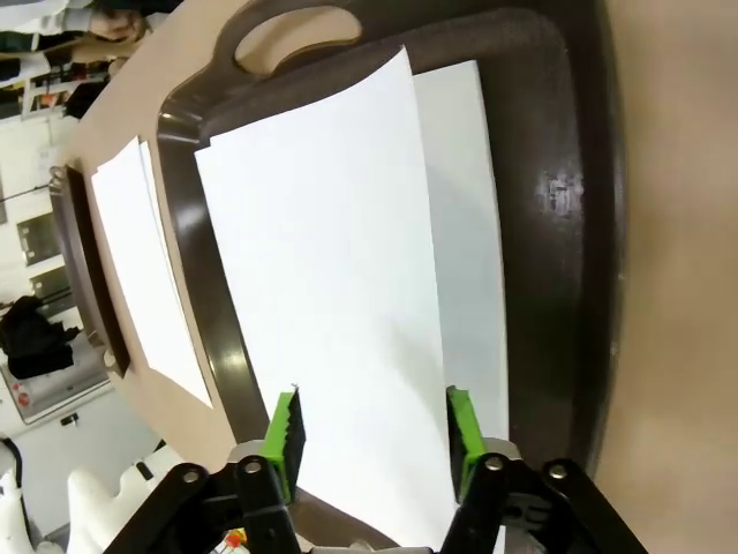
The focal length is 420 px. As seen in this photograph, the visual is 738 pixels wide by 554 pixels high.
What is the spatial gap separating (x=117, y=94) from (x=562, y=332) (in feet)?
1.565

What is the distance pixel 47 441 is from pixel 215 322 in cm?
493.3

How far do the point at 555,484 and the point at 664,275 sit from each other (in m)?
0.084

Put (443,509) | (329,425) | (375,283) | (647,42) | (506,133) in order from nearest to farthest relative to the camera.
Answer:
(647,42) → (506,133) → (375,283) → (443,509) → (329,425)

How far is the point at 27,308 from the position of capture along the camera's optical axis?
3.057 m

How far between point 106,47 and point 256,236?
2.509 m

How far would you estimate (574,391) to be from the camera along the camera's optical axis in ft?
0.492

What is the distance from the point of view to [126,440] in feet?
13.285

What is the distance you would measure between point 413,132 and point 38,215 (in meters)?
4.518

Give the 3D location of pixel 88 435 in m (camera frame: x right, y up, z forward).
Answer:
(-3.219, -1.657, 3.728)

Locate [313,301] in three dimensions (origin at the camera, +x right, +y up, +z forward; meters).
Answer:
(-0.034, -0.007, 0.238)

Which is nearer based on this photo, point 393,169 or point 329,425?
point 393,169

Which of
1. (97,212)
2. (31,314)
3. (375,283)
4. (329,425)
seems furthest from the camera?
(31,314)

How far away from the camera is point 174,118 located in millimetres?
251

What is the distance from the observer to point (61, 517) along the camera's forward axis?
132.65 inches

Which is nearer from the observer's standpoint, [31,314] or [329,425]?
[329,425]

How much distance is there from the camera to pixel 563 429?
0.158m

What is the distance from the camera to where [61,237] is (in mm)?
725

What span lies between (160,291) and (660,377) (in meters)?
0.450

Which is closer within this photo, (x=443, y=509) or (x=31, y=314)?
(x=443, y=509)

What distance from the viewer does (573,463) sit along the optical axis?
9.3 cm

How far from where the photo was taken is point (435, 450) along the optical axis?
21.2 centimetres

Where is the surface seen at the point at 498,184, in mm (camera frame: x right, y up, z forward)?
(46, 39, 144)
